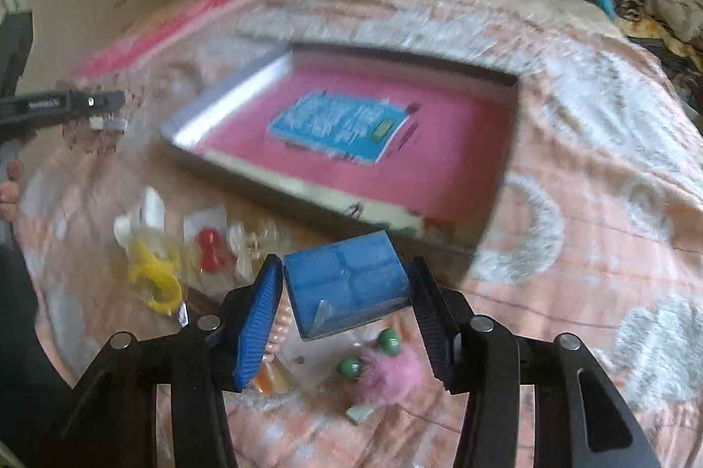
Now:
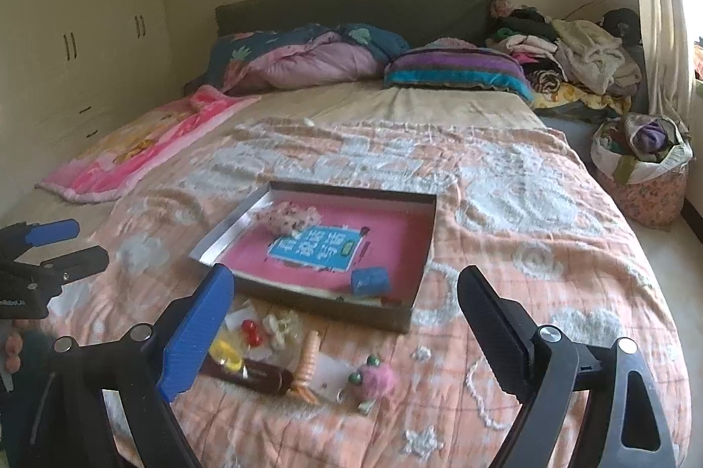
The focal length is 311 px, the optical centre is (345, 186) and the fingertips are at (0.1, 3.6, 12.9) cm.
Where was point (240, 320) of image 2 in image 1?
[200, 227]
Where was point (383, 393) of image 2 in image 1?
[392, 400]
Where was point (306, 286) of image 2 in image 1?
[310, 181]
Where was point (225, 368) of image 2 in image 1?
[151, 303]
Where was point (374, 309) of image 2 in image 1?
[407, 240]
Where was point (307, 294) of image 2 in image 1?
[305, 199]
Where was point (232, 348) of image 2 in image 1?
[174, 271]
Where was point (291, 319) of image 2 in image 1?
[267, 235]
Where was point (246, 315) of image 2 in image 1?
[210, 220]
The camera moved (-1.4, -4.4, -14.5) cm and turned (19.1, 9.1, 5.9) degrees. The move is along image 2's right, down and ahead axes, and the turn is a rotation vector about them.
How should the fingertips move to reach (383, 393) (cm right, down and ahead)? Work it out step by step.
In image 1: (392, 400)
Lens distortion: significant, but it mostly cancels in the depth
With the camera's turn undone = (392, 400) rotated by (-19.1, -9.1, -5.9) degrees = (386, 593)
Disparity in y = 593 - 393 = 200 px
Pixels from centre = 593 - 186 = 407 px
Depth = (focal length · move down - pixels from centre · move ahead) / disparity = (311 · (-4.4) - 407 · (-14.5)) / 200 = (-1368.4 - (-5901.5)) / 200 = 4533.1 / 200 = 22.7 cm
Right of the camera ≈ 3.3 cm
Down from the camera ≈ 18.2 cm
From the fingertips = (right, down, depth) - fingertips = (3.3, 18.2, 22.7) - (0.1, 3.6, 12.9) = (3.2, 14.6, 9.8) cm
Would closing now pinch that exact spot? no
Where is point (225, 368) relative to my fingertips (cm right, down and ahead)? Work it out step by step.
In image 1: (151, 303)
Lens distortion: significant, but it mostly cancels in the depth
With the camera's turn undone = (151, 303) rotated by (-19.1, -9.1, -5.9) degrees = (35, 509)
Disparity in x = 35 - 225 = -190 px
Pixels from centre = 35 - 345 = -310 px
Depth = (focal length · move right - pixels from centre · move ahead) / disparity = (311 · (-1.4) - (-310) · (-14.5)) / (-190) = (-435.4 - 4495) / (-190) = -4930.4 / (-190) = 25.9 cm
Right of the camera ≈ -12.3 cm
Down from the camera ≈ 18.6 cm
From the fingertips = (right, down, depth) - fingertips = (-12.3, 18.6, 25.9) - (0.1, 3.6, 12.9) = (-12.4, 15.0, 13.0) cm
Would closing now pinch that exact spot? no
